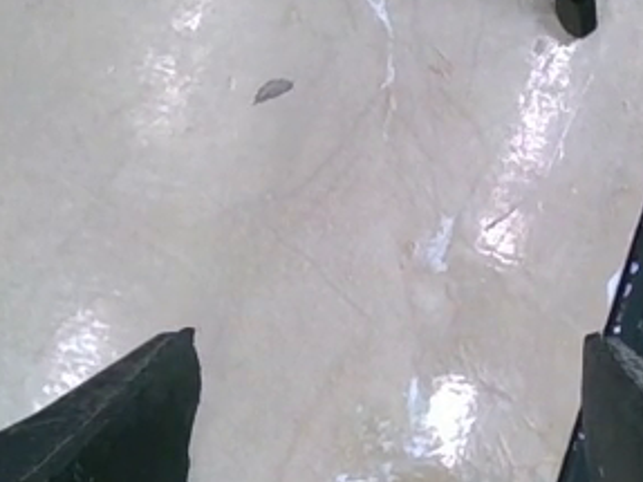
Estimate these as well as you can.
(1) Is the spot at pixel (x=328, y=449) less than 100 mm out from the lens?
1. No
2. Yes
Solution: 1. No
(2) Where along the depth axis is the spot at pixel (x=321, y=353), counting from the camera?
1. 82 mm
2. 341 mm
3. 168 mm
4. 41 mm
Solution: 2. 341 mm
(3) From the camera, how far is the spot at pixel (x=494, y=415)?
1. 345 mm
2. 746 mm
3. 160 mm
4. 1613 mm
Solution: 1. 345 mm
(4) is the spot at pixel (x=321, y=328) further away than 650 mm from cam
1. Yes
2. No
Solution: 2. No
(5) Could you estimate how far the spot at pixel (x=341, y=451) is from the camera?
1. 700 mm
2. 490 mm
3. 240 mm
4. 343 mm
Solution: 4. 343 mm
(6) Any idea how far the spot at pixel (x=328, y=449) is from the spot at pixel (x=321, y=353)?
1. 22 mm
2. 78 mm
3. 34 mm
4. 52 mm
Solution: 3. 34 mm
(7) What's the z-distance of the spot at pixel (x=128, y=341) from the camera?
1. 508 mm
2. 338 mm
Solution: 2. 338 mm
